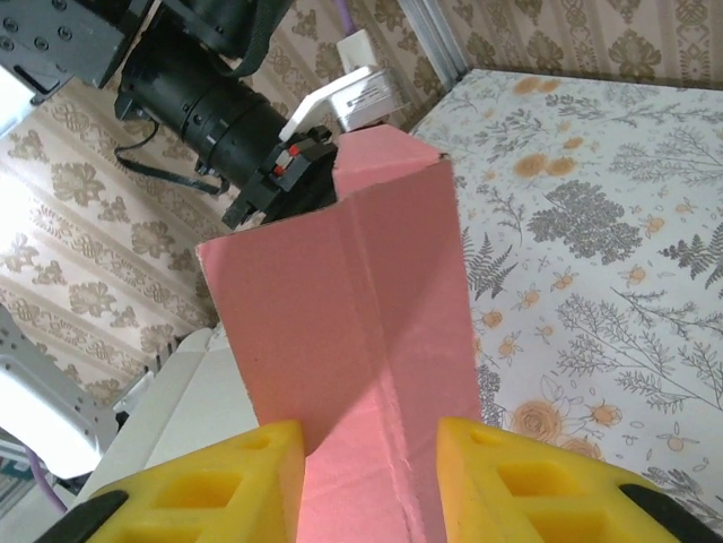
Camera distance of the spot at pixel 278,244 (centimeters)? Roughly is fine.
I'd say 8 centimeters.
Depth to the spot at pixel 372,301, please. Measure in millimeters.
88 millimeters or so.
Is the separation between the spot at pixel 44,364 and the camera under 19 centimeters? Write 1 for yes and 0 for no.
0
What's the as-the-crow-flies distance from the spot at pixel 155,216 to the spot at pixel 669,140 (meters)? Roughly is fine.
Straight line: 0.71 meters.
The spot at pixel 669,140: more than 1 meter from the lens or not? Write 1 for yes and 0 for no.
0
